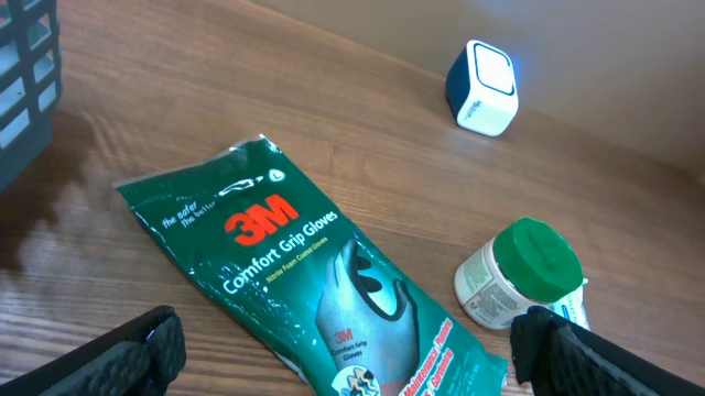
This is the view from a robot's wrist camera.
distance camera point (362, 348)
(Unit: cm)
23.4 cm
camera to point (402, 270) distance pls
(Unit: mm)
320 mm
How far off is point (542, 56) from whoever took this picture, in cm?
62.8 cm
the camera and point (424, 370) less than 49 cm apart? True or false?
true
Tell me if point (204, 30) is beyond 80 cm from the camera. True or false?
false
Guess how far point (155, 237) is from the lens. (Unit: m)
0.237 m
